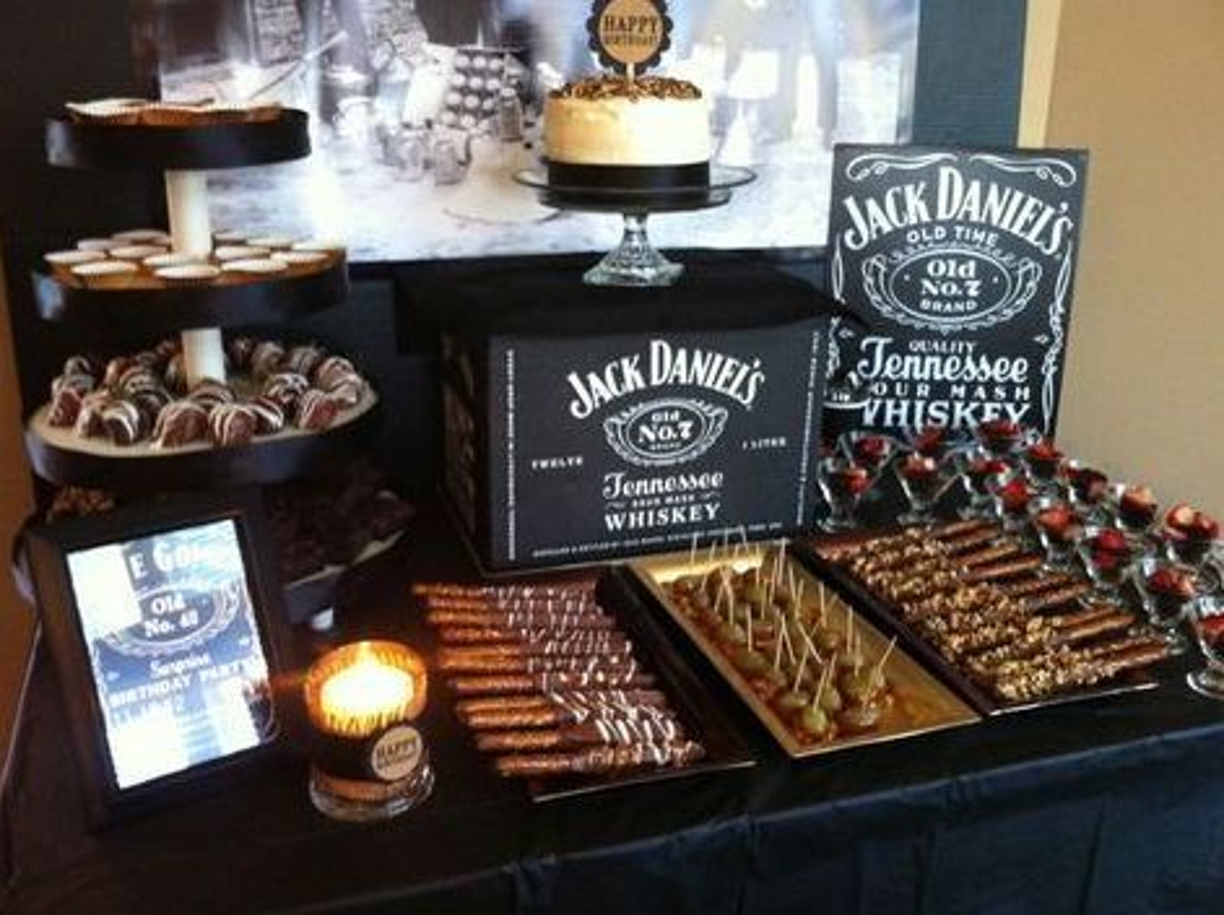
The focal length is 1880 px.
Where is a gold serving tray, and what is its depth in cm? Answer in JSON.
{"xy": [897, 669], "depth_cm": 172.5}
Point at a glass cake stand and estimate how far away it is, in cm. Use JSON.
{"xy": [635, 219], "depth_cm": 202.0}
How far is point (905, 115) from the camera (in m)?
2.23
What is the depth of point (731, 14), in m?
2.10
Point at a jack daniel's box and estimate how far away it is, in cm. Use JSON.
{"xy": [624, 409], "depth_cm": 185.8}
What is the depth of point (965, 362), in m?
2.16
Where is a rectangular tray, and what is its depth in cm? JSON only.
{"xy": [929, 651], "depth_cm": 173.2}
